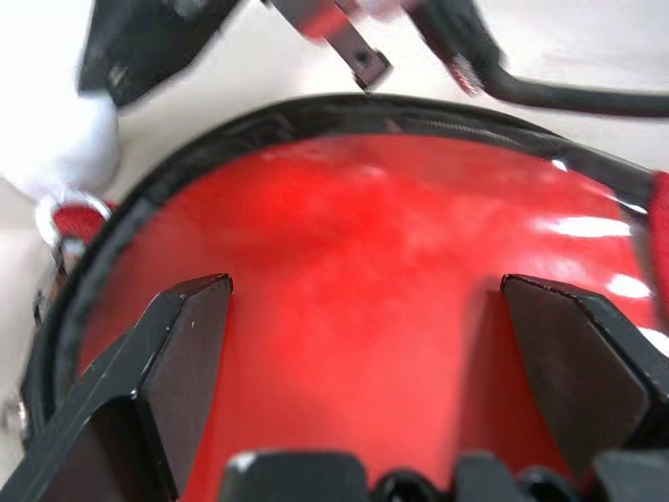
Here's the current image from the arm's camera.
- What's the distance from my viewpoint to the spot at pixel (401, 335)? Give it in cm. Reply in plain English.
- Seen from the camera, the spot at pixel (401, 335) lies at a depth of 10.0 cm.
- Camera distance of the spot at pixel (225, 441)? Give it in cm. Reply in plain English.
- The camera sees the spot at pixel (225, 441) at a depth of 8.7 cm.
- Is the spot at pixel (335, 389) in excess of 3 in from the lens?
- yes
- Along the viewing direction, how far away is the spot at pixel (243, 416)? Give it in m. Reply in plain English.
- The camera is separated from the spot at pixel (243, 416) by 0.090 m.
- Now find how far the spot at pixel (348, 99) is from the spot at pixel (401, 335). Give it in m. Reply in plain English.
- The spot at pixel (401, 335) and the spot at pixel (348, 99) are 0.089 m apart.
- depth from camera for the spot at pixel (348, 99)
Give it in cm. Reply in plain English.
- In this image, the depth of the spot at pixel (348, 99) is roughly 14.6 cm.
